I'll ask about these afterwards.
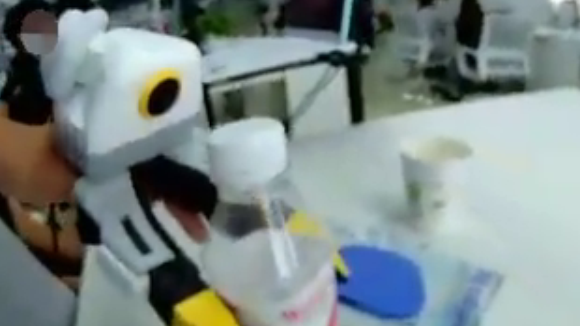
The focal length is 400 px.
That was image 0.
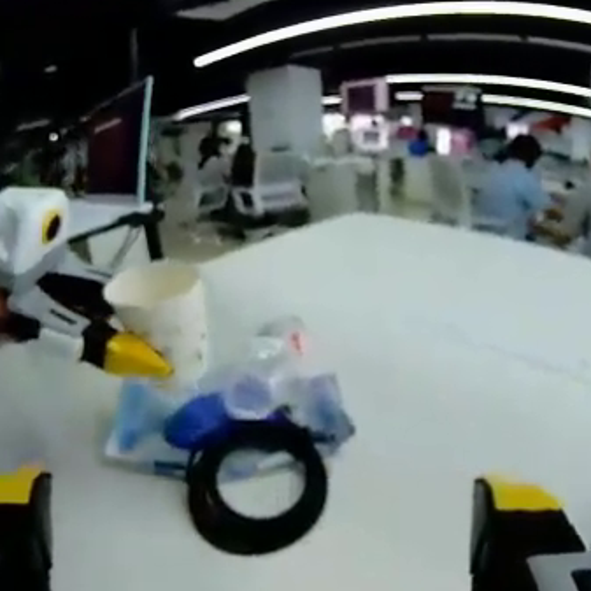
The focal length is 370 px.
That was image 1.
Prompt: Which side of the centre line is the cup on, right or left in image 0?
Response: right

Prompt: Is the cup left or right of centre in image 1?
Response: left

